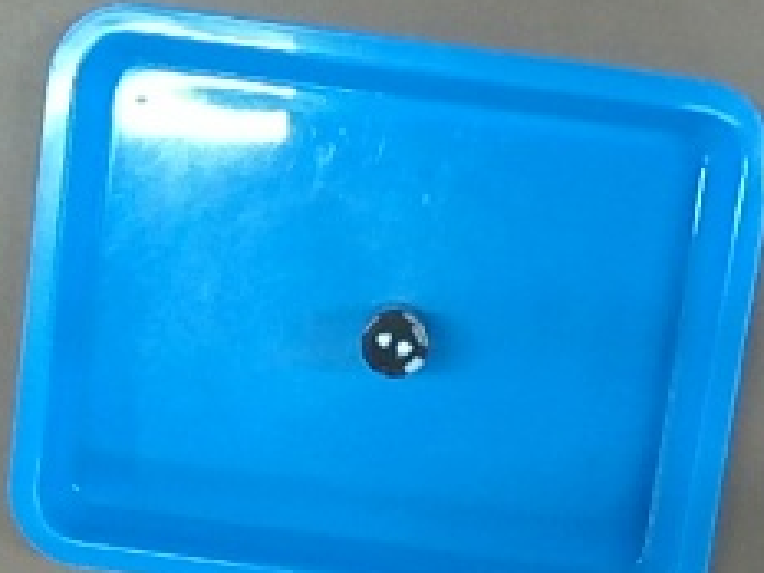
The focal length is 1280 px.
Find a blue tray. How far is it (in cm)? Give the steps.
Pixel: (255, 186)
Opposite edges: (32, 276), (737, 367)
Apparent size = √((737 − 32)² + (367 − 276)²) = 711 px
Real size ≈ 32.9 cm
Depth = focal length × real size / apparent size = 1280 × 32.9 / 711 = 59.2 cm
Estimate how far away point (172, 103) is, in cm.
60.6
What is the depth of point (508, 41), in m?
0.606
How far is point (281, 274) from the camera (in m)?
0.616
